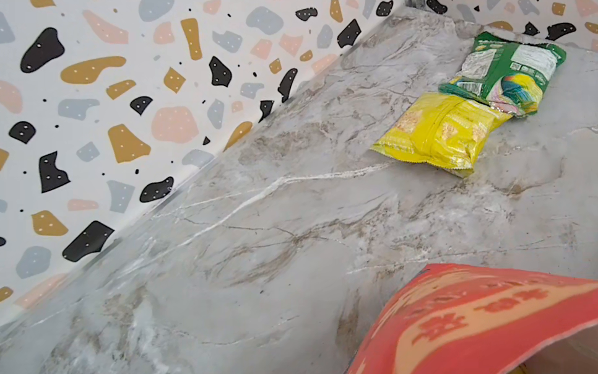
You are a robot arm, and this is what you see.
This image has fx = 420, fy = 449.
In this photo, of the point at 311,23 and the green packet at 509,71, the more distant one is the point at 311,23.
